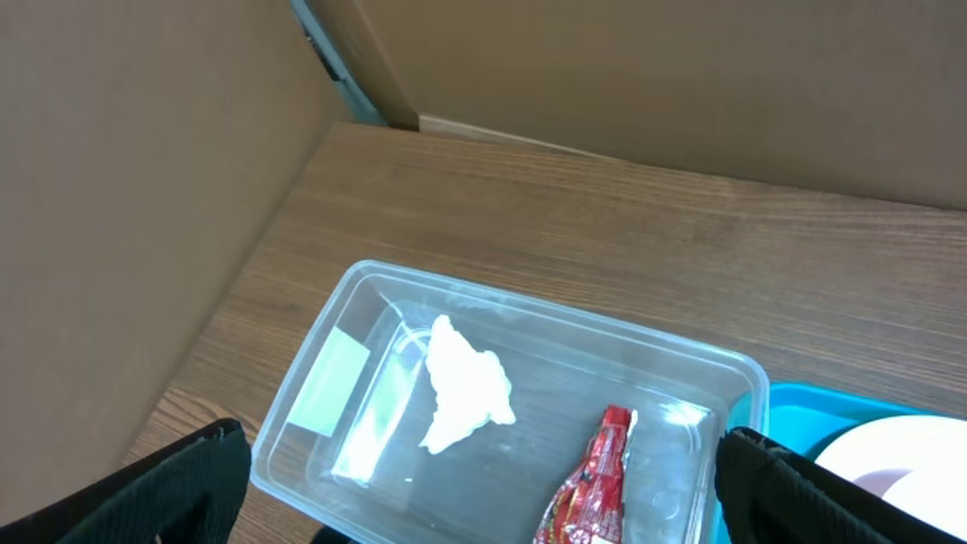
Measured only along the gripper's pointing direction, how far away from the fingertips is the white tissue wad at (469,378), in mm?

246

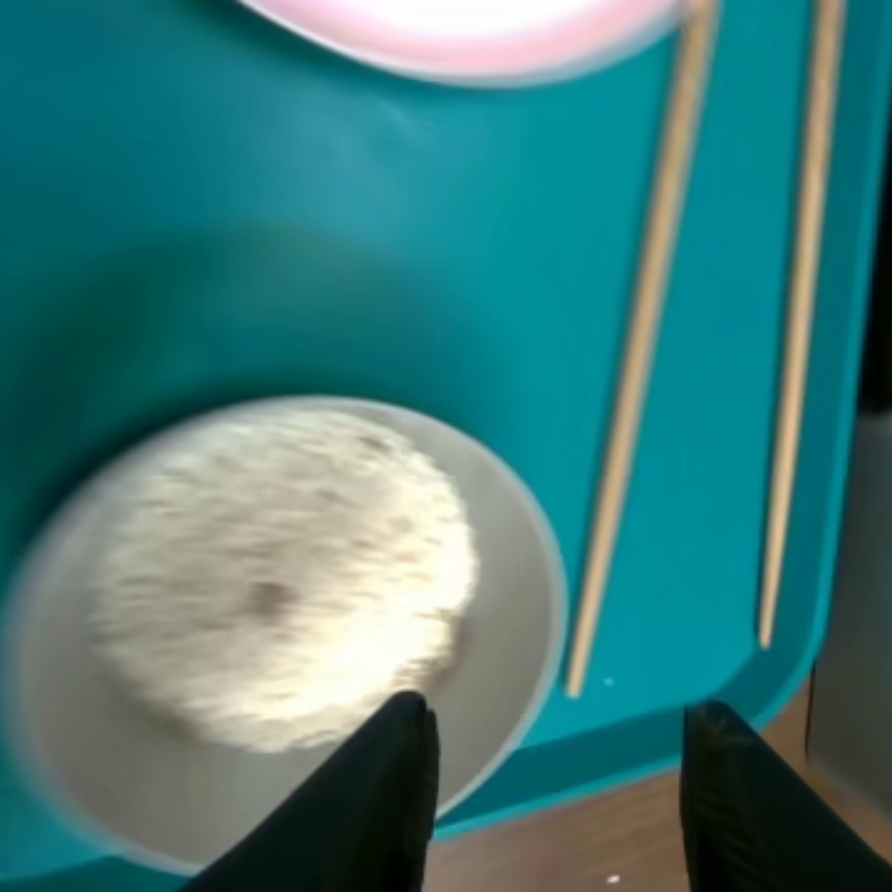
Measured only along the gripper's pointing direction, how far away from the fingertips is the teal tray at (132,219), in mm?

119

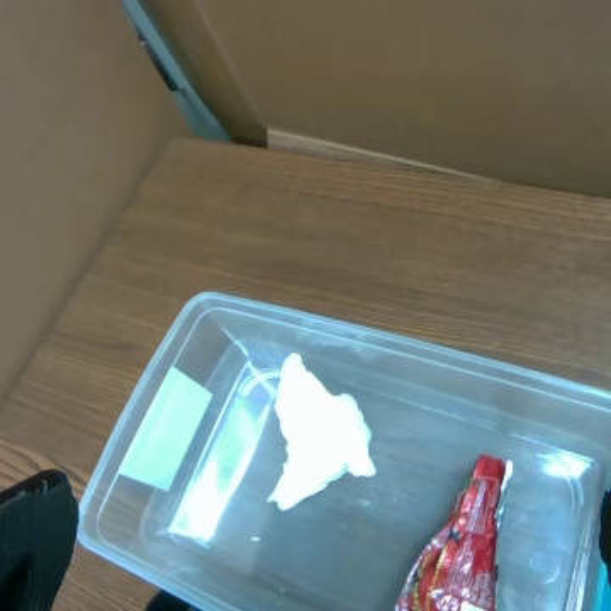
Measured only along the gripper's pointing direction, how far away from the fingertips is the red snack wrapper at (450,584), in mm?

162

